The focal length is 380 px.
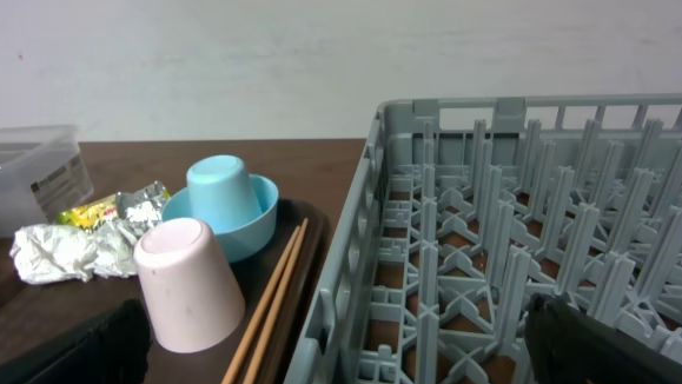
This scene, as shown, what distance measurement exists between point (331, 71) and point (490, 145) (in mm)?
277

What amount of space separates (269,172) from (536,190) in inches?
13.22

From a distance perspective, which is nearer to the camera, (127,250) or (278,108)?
(127,250)

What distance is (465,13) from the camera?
1.676 feet

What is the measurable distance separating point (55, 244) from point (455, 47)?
0.54 meters

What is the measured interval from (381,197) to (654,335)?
23.2 centimetres

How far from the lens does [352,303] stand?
0.25 metres

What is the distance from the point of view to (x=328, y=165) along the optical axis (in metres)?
0.54

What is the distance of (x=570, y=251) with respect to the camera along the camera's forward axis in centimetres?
28.9

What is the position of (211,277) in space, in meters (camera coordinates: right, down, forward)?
(-0.093, 0.061, 0.272)

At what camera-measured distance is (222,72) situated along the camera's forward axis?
1.974 ft

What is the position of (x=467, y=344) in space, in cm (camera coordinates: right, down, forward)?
(8.6, 10.5, 26.4)

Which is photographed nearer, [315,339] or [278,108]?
[315,339]

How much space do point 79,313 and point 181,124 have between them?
405 millimetres

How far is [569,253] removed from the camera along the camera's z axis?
0.954ft

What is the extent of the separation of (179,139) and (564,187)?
599 mm

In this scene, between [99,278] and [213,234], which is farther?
[99,278]

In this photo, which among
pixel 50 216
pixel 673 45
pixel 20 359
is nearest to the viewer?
pixel 20 359

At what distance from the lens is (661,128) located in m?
0.40

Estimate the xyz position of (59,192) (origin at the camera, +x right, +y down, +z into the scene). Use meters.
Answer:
(-0.349, 0.001, 0.459)

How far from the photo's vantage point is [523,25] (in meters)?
0.51

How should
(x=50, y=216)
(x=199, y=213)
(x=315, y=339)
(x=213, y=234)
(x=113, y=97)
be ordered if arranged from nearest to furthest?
(x=315, y=339)
(x=213, y=234)
(x=199, y=213)
(x=50, y=216)
(x=113, y=97)

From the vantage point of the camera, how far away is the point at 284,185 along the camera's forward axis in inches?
19.79
